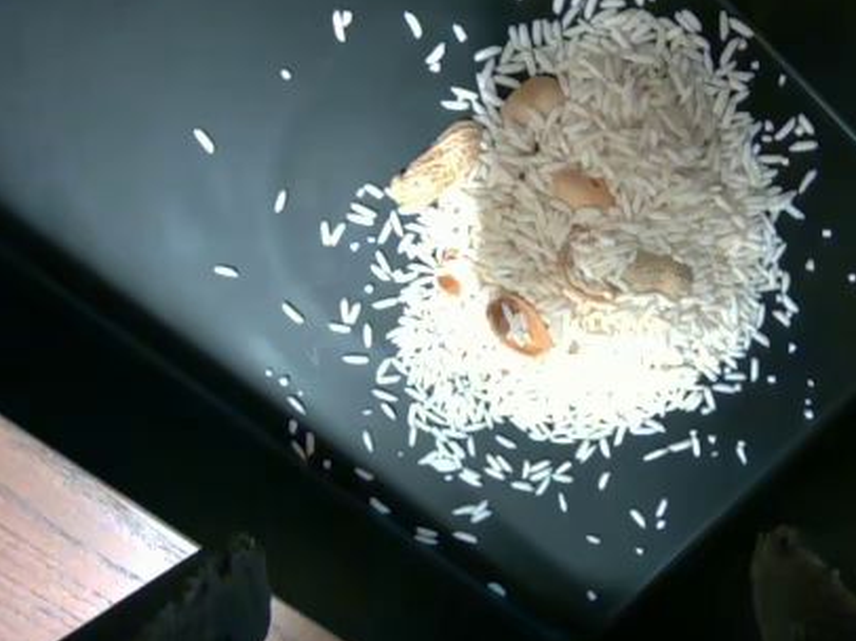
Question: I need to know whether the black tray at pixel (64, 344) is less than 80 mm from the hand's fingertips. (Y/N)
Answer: N

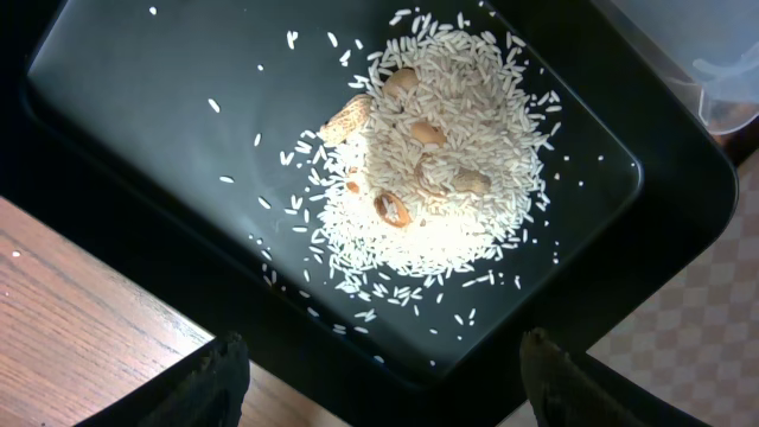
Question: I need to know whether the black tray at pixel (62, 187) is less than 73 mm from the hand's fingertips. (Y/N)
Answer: N

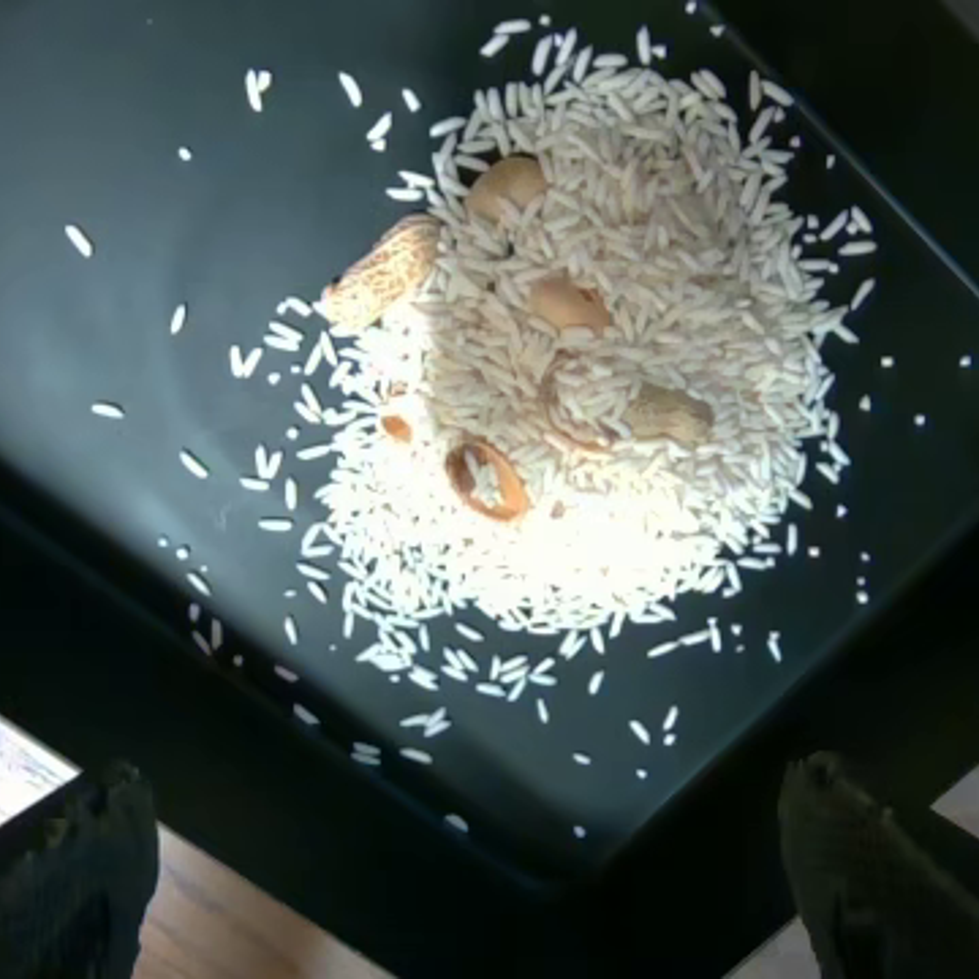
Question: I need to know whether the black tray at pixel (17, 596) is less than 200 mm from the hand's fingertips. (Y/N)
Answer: Y

